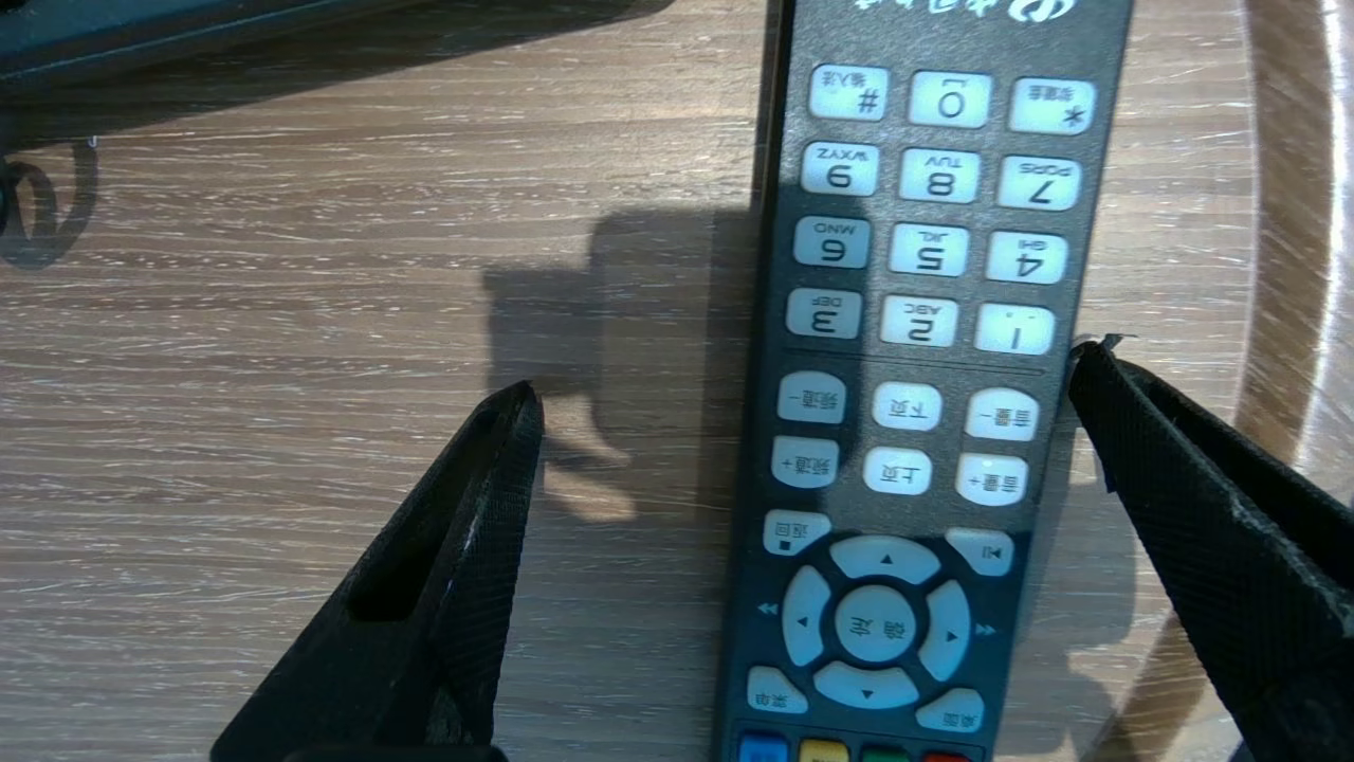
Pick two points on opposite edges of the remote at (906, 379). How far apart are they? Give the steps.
True size: about 5.0 cm
Opposite edges: (749, 365), (1063, 393)
Size in pixels = sqrt((1063 - 749)^2 + (393 - 365)^2) = 315 px
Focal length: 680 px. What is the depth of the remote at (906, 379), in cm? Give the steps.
Depth = focal length * true size / size in pixels = 680 * 5.0 / 315 = 10.8 cm
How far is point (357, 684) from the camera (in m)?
0.060
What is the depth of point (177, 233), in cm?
12.5
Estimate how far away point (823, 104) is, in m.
0.102
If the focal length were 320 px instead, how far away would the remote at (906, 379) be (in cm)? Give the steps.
Depth = focal length * true size / size in pixels = 320 * 5.0 / 315 = 5.1 cm
